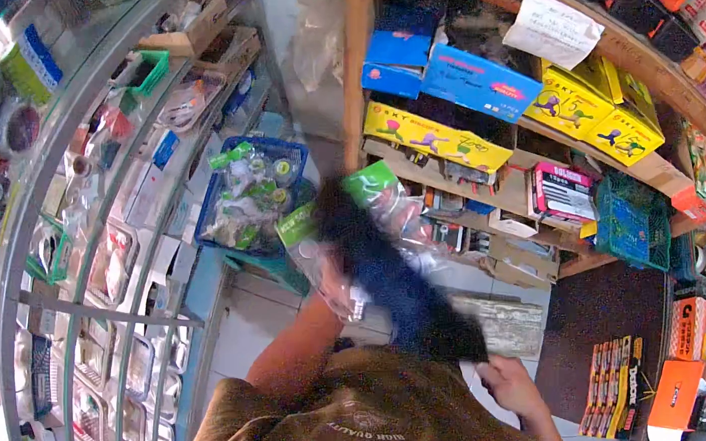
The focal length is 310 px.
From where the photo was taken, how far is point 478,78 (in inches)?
16.79

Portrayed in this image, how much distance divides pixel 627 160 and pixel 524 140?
1.224 feet

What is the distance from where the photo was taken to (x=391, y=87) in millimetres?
483

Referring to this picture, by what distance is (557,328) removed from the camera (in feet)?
3.589

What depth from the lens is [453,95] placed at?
1.607 feet

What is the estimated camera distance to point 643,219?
62.9cm

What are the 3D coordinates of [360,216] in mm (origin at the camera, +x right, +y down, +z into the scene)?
(9, -5, 386)

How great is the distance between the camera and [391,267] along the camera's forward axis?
1.236 feet

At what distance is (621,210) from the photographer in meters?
0.638

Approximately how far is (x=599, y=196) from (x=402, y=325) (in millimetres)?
708

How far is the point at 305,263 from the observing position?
37.2 centimetres

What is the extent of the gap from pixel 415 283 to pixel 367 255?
70mm

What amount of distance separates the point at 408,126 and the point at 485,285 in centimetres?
93.7

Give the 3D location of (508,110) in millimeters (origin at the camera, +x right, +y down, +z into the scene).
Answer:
(264, -194, 464)

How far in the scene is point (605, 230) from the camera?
24.67 inches

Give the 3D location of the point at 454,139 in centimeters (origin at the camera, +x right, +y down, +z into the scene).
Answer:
(20.7, -16.9, 60.1)
